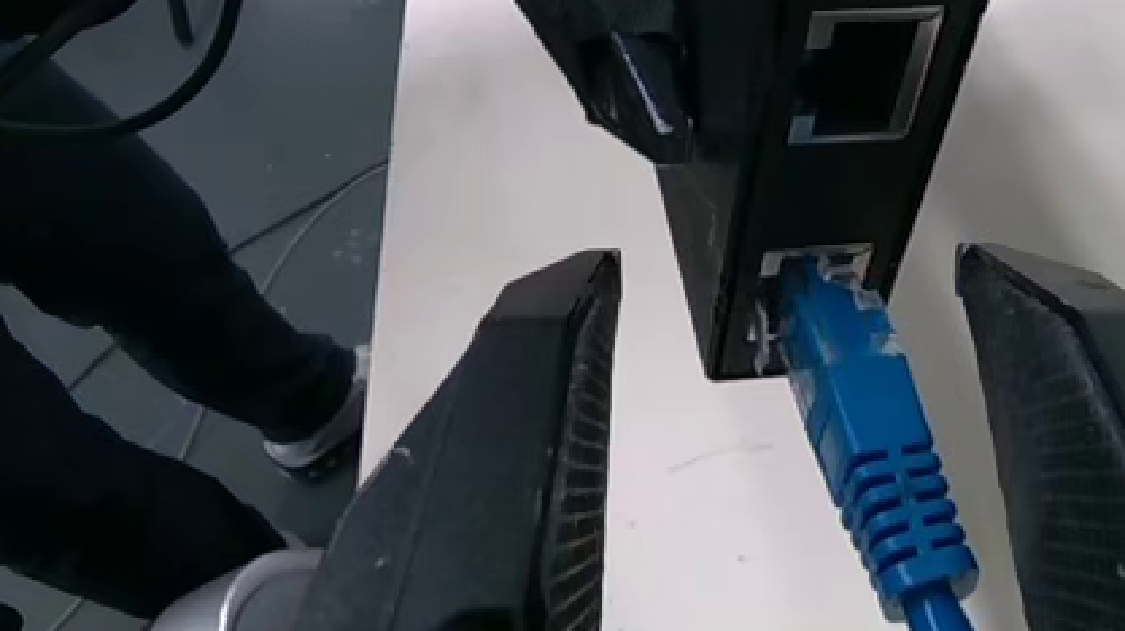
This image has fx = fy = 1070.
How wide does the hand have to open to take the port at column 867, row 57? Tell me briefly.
Roughly 1.3 centimetres.
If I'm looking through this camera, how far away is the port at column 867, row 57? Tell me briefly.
10.2 centimetres or so.
